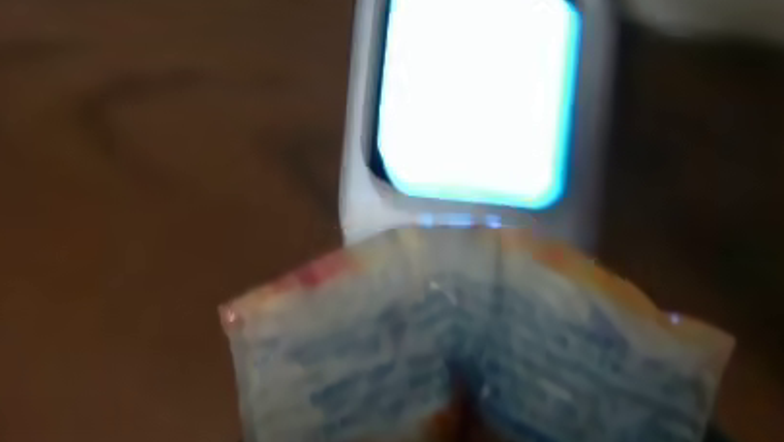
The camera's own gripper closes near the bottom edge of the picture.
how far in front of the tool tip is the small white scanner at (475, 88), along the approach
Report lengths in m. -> ~0.144 metres
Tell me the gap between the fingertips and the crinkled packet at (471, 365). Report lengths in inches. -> ~1.1 inches
